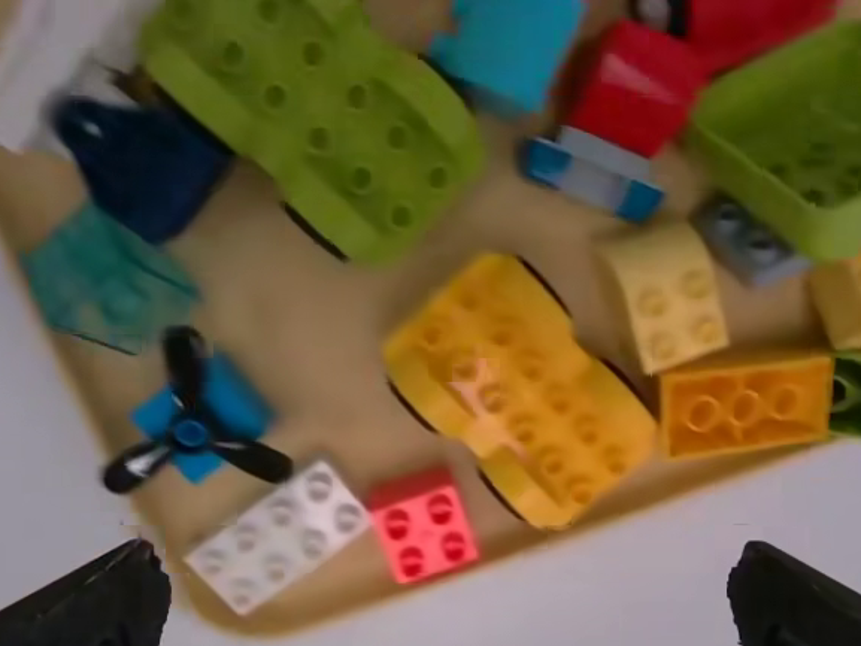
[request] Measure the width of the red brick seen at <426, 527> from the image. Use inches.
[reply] 1.3 in.
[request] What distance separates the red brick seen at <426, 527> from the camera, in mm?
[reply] 209 mm.
